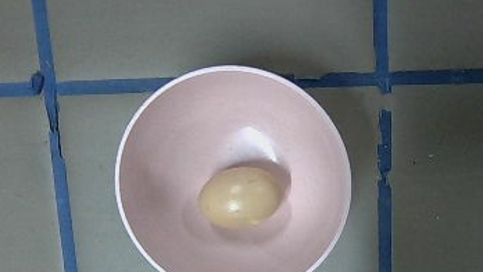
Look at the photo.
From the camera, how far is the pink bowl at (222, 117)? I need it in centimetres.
44.8

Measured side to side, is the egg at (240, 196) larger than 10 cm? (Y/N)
N

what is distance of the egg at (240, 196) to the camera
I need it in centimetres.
43.3

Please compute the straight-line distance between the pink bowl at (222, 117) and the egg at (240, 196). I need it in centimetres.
6.0

